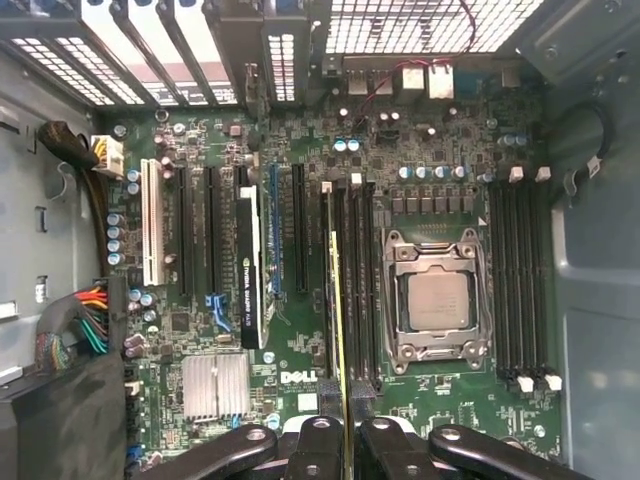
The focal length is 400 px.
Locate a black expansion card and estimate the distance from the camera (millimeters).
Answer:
(251, 271), 213 millimeters

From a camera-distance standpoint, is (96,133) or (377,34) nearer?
(377,34)

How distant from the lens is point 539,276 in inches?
11.39

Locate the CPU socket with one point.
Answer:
(437, 301)

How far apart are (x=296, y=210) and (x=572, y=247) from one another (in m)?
0.197

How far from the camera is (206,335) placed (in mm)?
279

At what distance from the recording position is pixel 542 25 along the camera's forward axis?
8.68 inches

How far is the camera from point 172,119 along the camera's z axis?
0.927 feet

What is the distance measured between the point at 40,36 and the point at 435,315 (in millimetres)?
277

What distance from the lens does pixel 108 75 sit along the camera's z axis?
0.744 feet

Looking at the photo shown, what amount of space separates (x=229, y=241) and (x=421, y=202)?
139mm

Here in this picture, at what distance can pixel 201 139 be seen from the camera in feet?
0.929

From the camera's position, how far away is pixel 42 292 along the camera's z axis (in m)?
0.218

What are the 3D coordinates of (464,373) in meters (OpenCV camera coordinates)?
(0.106, 0.093, 0.287)

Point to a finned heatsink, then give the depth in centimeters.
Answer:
(215, 384), 27.0 centimeters

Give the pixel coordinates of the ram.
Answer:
(337,301)

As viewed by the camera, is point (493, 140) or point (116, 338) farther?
point (493, 140)

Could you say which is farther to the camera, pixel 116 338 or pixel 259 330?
pixel 116 338

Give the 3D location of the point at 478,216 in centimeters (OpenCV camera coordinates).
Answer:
(11.8, -2.2, 29.1)

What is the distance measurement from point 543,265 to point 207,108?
0.272 meters

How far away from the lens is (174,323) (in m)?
0.277
